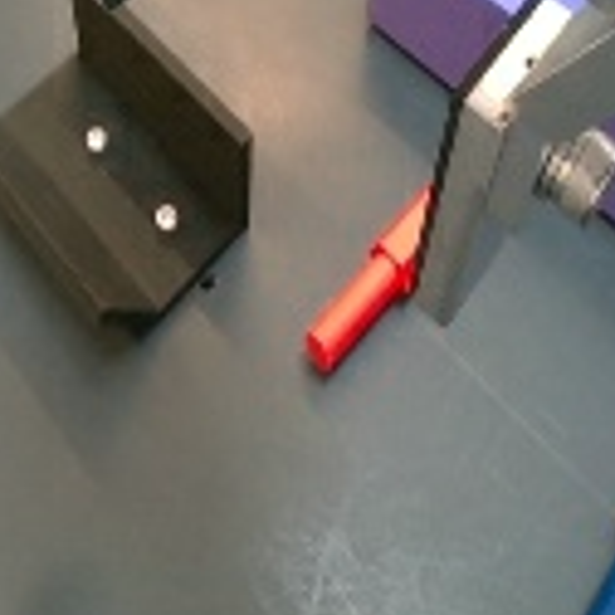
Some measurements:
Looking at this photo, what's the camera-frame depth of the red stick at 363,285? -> Around 32.8cm.
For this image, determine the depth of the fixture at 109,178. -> Around 35.3cm.
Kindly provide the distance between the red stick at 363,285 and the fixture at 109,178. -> Around 12.6cm.
